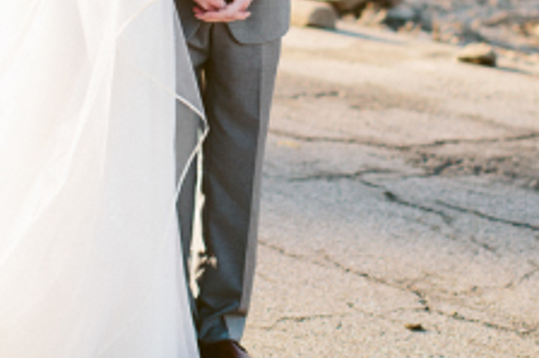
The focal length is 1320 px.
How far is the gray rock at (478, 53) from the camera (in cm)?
641.4
